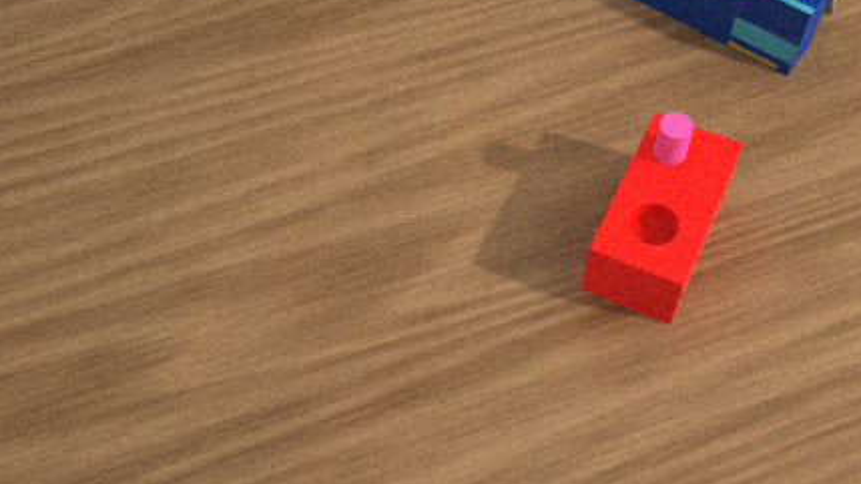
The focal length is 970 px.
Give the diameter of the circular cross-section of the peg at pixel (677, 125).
20mm
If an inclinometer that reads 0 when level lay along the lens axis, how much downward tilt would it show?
59 degrees
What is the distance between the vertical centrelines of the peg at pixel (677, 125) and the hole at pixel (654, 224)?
54mm
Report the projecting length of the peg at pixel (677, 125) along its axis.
26mm
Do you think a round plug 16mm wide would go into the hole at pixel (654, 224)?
yes
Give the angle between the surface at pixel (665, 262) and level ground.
0 degrees
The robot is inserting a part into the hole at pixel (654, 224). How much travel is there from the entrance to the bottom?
14mm
